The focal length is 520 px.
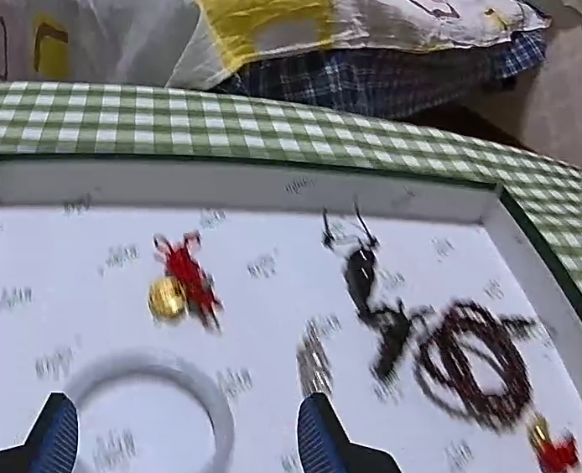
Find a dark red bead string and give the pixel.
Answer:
(475, 366)

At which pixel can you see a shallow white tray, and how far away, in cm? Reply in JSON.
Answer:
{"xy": [508, 215], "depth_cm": 33.4}

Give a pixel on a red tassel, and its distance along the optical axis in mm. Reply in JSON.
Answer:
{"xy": [556, 452], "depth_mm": 218}

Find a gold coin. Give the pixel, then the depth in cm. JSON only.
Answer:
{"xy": [167, 298], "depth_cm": 23.1}

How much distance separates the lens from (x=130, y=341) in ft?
0.698

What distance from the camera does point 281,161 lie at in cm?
29.7

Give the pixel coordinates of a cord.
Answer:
[361,274]

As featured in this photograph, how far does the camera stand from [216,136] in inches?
15.57

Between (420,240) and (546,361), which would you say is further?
(420,240)

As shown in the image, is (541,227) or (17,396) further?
(541,227)

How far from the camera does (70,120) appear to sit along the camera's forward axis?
1.224ft

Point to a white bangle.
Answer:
(153, 439)

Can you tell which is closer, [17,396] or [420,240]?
[17,396]

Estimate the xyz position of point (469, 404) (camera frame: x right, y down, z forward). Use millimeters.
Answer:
(90, 79, 234)

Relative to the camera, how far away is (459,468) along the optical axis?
8.12 inches

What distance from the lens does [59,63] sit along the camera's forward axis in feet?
1.859

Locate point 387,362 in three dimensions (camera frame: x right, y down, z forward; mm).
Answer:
(47, 59, 241)

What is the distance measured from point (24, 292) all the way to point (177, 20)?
317mm

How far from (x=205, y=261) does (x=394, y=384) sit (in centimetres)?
11.2

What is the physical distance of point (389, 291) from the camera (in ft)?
0.921

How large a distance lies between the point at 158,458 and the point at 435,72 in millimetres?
938

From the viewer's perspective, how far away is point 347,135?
1.477ft

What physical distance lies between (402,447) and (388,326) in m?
0.068
